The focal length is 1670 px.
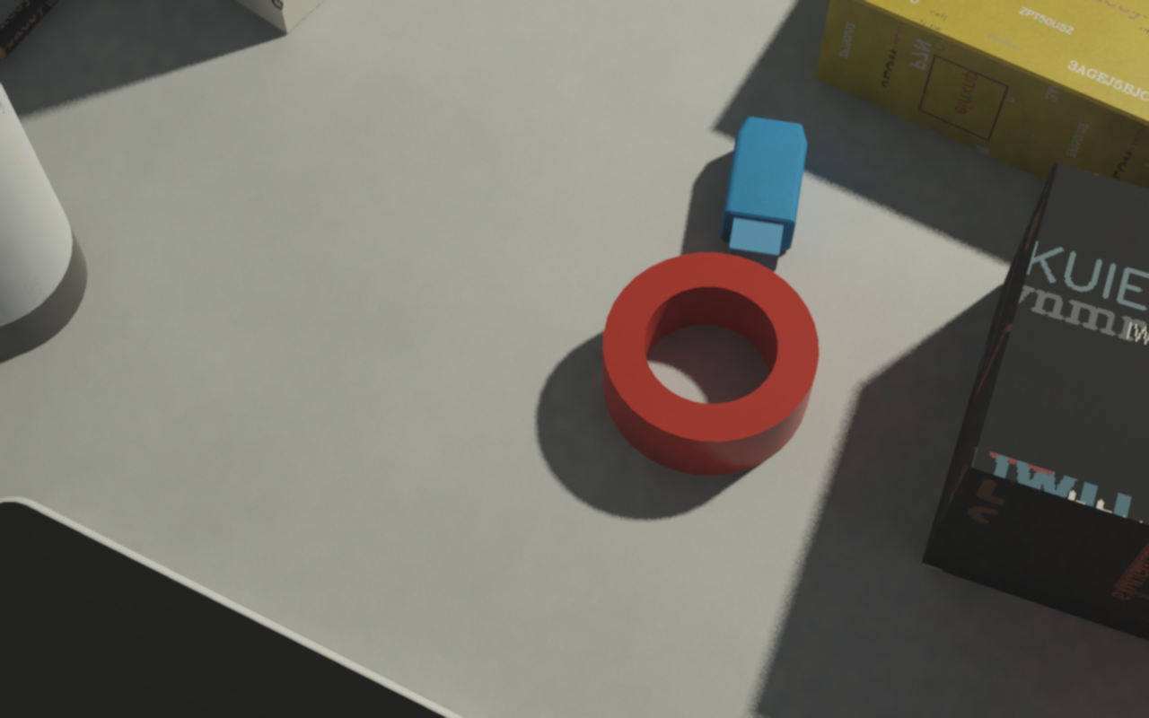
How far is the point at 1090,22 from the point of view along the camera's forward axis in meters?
0.421

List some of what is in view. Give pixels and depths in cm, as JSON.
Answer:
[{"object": "plug", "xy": [764, 189], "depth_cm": 42.5}]

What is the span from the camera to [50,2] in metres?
0.468

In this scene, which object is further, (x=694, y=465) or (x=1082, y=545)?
(x=694, y=465)

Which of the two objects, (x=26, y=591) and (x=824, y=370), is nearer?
(x=26, y=591)

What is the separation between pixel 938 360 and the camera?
0.418 m

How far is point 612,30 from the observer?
0.468m

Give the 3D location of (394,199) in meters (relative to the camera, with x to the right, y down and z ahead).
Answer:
(-0.048, -0.042, 0.442)

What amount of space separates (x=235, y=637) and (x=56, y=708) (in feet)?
0.135

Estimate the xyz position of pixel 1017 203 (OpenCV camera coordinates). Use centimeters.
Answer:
(11.7, -4.1, 44.0)

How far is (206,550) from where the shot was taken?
1.294 feet

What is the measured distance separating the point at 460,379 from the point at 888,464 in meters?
0.107

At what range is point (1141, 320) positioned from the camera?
14.21 inches

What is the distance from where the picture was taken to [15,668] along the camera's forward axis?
37.2 centimetres

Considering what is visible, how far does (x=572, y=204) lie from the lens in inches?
17.35

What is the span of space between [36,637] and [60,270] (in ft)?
0.300

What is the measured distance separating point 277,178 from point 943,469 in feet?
0.619

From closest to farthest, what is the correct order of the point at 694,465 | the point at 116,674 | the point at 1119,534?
the point at 1119,534
the point at 116,674
the point at 694,465
